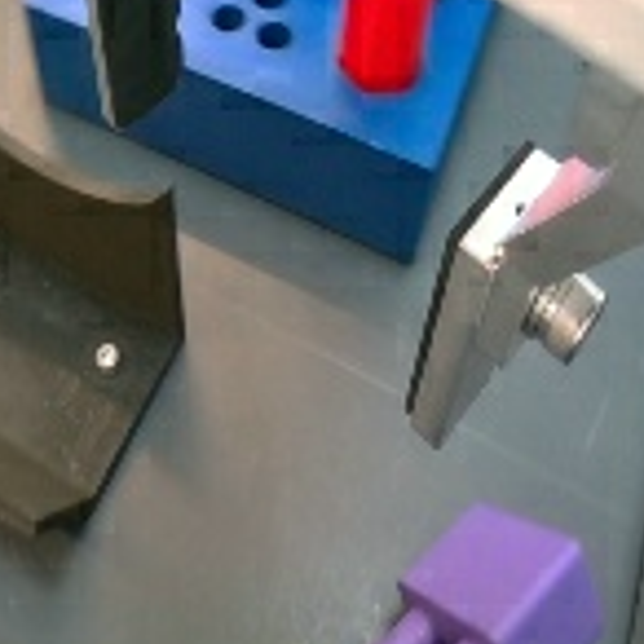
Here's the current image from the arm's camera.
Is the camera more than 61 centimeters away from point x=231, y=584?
No.

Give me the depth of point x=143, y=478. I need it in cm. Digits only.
28.8

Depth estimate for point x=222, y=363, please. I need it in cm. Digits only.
31.9

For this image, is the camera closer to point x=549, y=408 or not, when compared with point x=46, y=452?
No.

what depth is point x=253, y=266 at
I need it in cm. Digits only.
34.9

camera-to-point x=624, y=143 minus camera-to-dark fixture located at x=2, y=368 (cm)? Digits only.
-20.2

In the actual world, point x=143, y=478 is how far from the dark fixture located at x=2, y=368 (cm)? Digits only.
7.7

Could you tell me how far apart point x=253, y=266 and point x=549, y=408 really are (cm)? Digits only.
14.8

